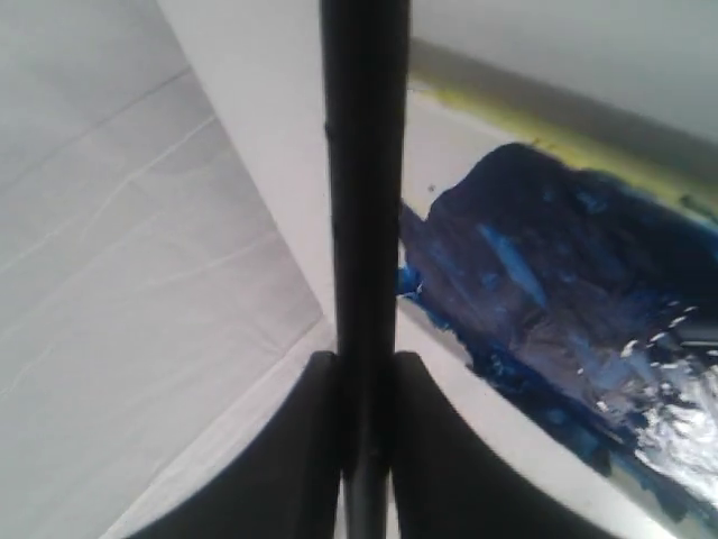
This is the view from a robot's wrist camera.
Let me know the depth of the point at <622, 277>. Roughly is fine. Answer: As far as I can tell, the point at <622, 277> is 0.18 meters from the camera.
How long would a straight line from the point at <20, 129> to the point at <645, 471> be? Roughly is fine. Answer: Measured point to point, the point at <20, 129> and the point at <645, 471> are 0.49 meters apart.
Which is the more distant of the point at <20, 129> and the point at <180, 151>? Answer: For the point at <20, 129> versus the point at <180, 151>, the deeper object is the point at <180, 151>.
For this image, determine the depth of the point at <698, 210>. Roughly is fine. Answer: Seen from the camera, the point at <698, 210> lies at a depth of 0.13 meters.
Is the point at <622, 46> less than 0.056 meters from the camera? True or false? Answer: False.
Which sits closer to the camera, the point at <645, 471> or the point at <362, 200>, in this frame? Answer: In the depth comparison of the point at <645, 471> and the point at <362, 200>, the closer one is the point at <362, 200>.
